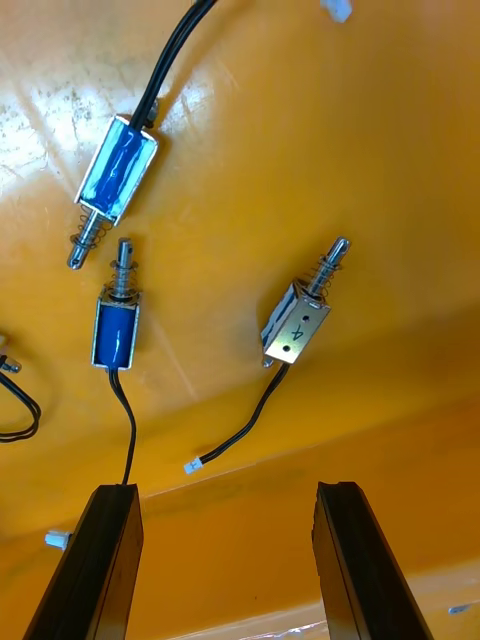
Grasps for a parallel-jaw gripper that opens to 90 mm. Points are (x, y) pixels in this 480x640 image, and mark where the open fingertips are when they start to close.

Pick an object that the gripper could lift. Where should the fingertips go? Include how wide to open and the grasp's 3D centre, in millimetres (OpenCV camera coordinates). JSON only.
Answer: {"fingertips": [[89, 377], [161, 384]], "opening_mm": 30, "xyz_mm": [-45, 30, 168]}

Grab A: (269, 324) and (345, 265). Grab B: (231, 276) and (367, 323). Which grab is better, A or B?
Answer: B

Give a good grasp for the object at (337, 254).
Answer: [[265, 275], [343, 315]]

